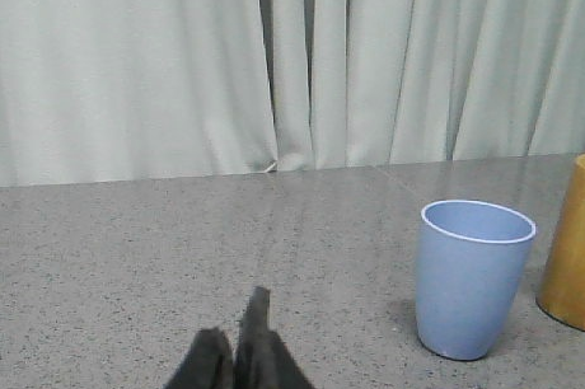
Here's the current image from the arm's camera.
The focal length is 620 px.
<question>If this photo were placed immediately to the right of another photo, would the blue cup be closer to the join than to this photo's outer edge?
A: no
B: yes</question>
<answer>A</answer>
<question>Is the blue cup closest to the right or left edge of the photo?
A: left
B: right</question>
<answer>B</answer>
